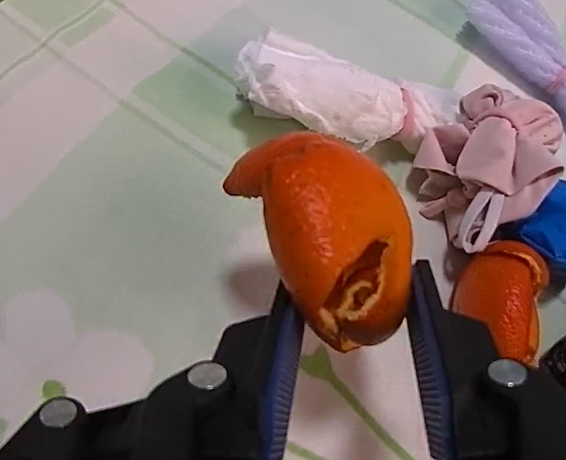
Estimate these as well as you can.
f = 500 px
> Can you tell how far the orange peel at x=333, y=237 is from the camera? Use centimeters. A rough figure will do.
About 10 centimeters.
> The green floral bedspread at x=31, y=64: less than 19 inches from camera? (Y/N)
Y.
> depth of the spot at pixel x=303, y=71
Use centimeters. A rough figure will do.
About 19 centimeters.
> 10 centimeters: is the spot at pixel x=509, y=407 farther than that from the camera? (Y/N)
N.
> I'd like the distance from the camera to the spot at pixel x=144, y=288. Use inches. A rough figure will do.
About 7 inches.
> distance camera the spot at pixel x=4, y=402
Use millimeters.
About 144 millimeters.
